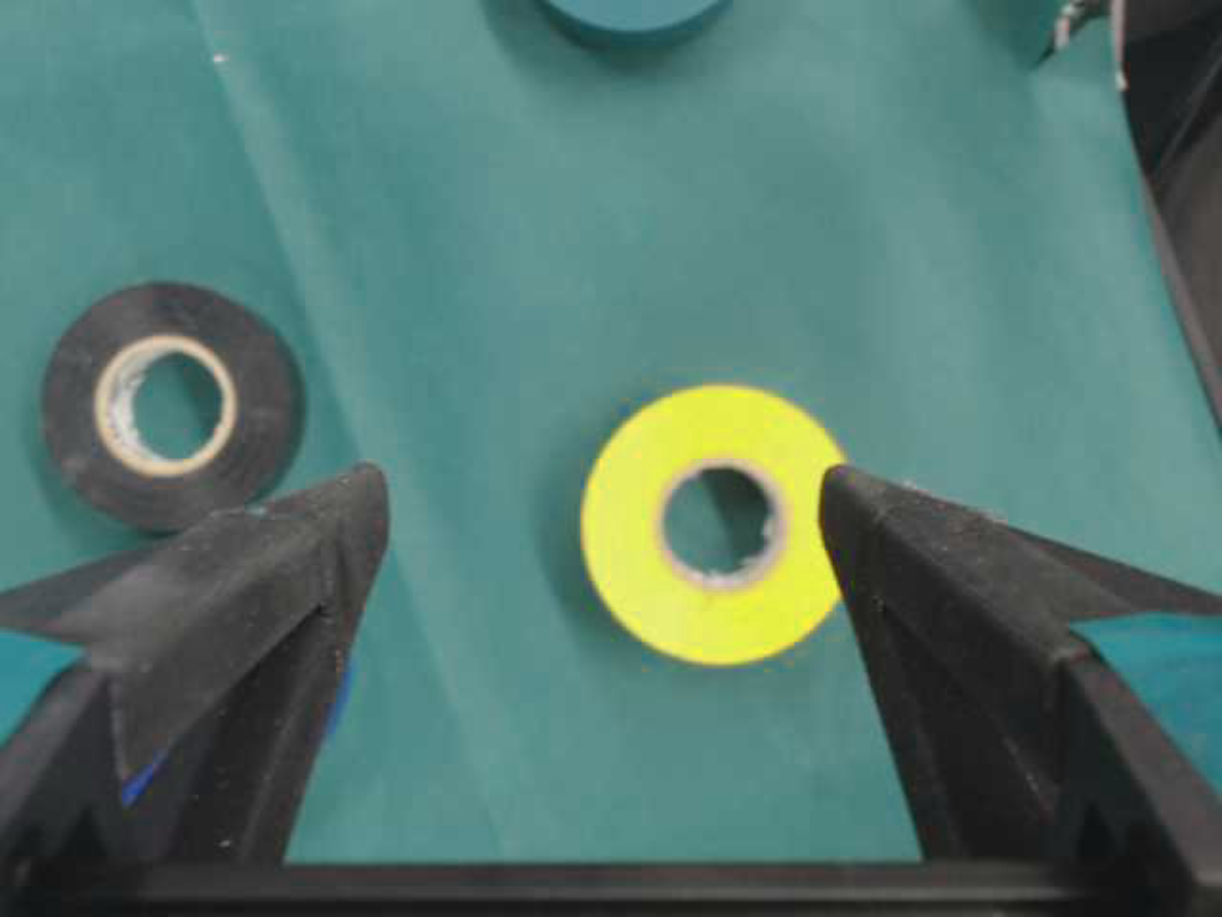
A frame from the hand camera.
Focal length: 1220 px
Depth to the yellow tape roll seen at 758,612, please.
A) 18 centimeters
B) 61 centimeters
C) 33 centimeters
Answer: C) 33 centimeters
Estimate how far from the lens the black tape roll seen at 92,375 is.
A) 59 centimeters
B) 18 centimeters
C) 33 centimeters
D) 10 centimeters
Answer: C) 33 centimeters
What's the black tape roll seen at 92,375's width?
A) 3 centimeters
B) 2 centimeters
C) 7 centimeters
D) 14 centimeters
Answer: C) 7 centimeters
